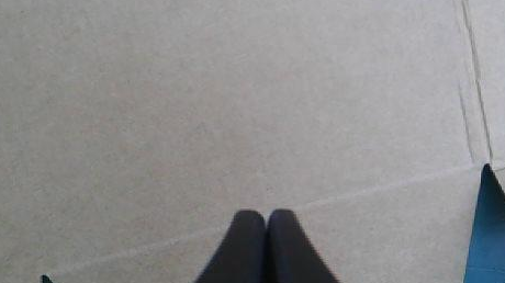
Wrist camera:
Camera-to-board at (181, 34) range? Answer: 21 centimetres
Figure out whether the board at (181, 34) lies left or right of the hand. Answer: left
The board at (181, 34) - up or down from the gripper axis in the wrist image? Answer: up
